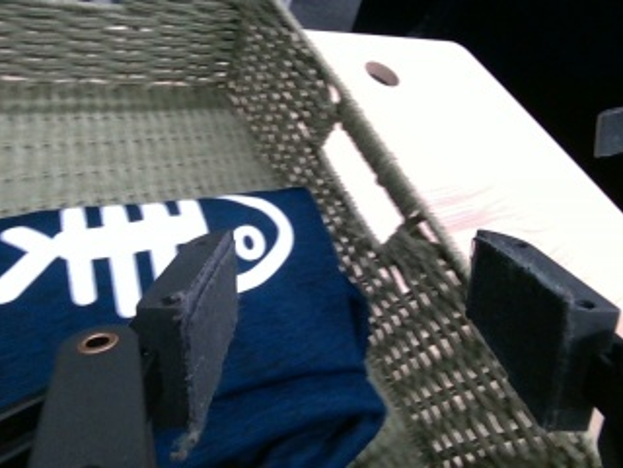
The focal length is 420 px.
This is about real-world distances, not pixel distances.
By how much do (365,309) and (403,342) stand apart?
0.031m

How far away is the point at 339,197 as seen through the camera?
280 millimetres

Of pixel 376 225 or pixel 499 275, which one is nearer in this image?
pixel 499 275

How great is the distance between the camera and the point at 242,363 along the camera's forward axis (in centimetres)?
20.4

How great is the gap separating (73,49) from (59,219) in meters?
0.174

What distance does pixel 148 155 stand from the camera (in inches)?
12.60

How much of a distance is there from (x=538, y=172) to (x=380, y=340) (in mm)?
396

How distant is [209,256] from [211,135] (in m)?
0.288

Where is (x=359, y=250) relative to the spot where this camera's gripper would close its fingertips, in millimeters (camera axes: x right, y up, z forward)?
(20, -3, 159)

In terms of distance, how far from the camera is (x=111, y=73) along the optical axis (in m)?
0.338

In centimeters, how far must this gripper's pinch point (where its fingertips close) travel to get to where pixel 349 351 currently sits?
13.5

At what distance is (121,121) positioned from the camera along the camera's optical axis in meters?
0.329

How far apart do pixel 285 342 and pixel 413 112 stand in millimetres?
385

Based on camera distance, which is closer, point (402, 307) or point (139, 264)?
point (139, 264)

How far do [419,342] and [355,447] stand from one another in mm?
69

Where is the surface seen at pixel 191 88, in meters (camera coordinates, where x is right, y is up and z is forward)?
(-0.107, 0.130, 0.379)

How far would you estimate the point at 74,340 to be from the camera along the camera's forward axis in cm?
6.7

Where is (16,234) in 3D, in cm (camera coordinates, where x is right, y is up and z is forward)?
(-13.5, 0.0, 19.4)

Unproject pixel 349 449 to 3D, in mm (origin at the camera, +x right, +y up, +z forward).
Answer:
(19, -108, 211)

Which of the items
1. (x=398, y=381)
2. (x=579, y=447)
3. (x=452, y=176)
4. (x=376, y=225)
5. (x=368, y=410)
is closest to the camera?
(x=579, y=447)

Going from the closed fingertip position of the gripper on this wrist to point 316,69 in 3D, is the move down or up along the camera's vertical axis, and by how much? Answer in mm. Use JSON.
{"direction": "up", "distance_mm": 113}

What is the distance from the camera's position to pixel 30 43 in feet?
0.972

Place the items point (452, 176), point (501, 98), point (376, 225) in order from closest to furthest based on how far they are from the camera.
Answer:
1. point (376, 225)
2. point (452, 176)
3. point (501, 98)

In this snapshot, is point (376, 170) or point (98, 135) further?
point (98, 135)

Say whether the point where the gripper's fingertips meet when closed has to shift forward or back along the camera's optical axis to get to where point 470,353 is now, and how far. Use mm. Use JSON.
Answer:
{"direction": "forward", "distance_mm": 101}

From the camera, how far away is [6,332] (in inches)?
6.78

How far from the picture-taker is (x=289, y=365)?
0.696 ft
